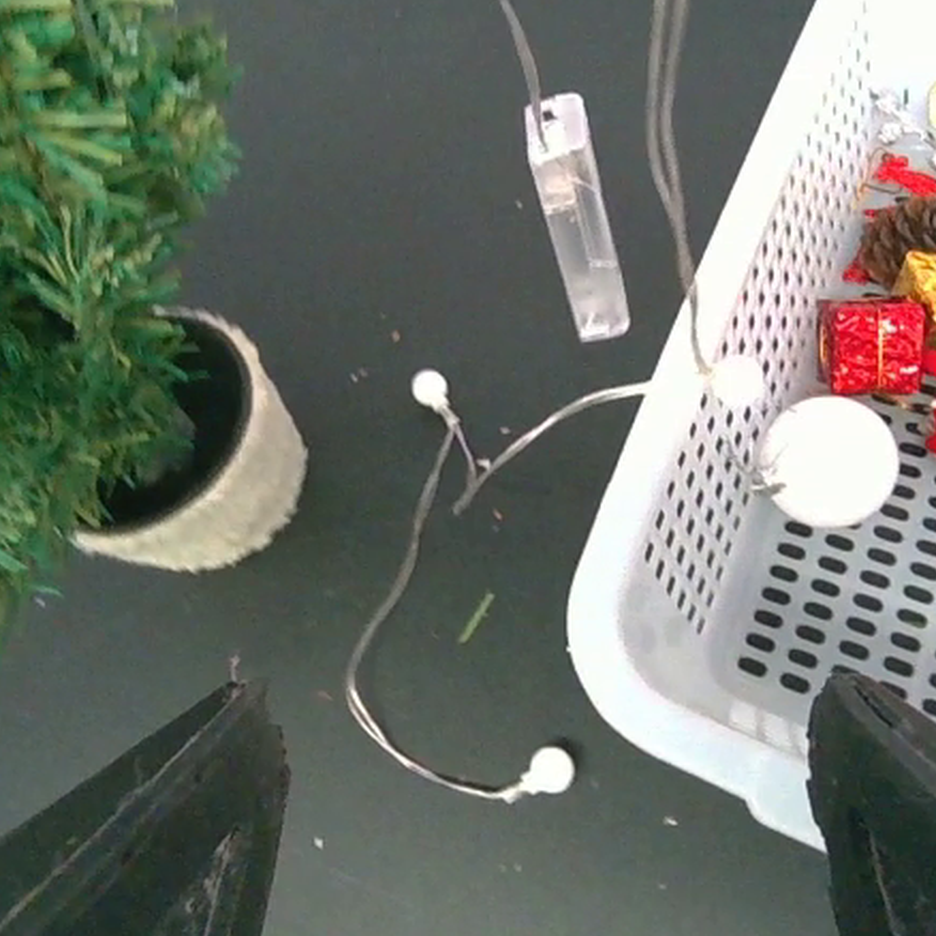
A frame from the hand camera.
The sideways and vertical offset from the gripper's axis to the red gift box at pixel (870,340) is 12.4 centimetres to the right and 3.4 centimetres down.
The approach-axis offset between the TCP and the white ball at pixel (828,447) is 19.1 centimetres.
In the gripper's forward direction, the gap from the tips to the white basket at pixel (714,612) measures 17.9 centimetres.
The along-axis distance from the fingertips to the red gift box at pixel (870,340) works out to 22.9 centimetres.
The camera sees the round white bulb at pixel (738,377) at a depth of 28.2 centimetres.
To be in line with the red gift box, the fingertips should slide 12.4 centimetres to the right.
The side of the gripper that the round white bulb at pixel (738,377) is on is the right.
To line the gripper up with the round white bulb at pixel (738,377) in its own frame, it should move 6.6 centimetres to the right and 3.4 centimetres down.
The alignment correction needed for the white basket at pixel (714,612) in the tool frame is 6.4 centimetres to the right and 12.2 centimetres down.
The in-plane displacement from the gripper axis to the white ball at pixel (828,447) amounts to 10.0 centimetres to the right and 6.0 centimetres down.
